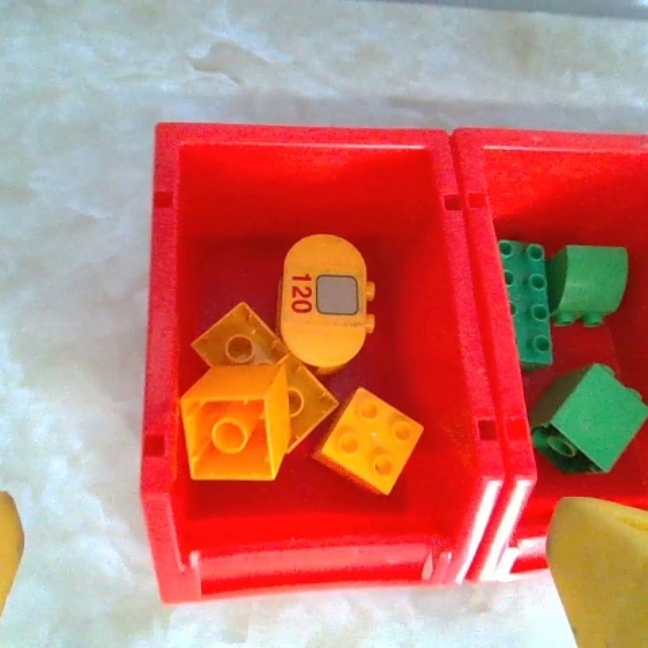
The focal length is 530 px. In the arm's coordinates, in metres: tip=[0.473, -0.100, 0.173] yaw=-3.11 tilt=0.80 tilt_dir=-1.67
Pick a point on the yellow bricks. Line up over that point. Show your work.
Yellow bricks: at (235, 429)
Going straight down, the gripper lands at: (241, 518)
Gap right in the picture ≈ -0.005 m
Gap up in the picture ≈ 0.031 m
Picture right, in the arm's axes = (cos(yaw), sin(yaw)) = (cos(-3.11), sin(-3.11)) = (-1.000, -0.032)
Picture up, in the arm's axes = (-sin(yaw), cos(yaw)) = (0.032, -1.000)
Move = gap right · picture right + gap up · picture up = -0.005 · (-1.000, -0.032) + 0.031 · (0.032, -1.000) = (0.006, -0.031) m
New position = tip + move = (0.473, -0.100) + (0.006, -0.031) = (0.479, -0.131) m
Distance to move = √(0.006² + (-0.031)²) = 0.032 m
Lined up already (within 0.02 m)? 0.032 ≥ 0.02, so no
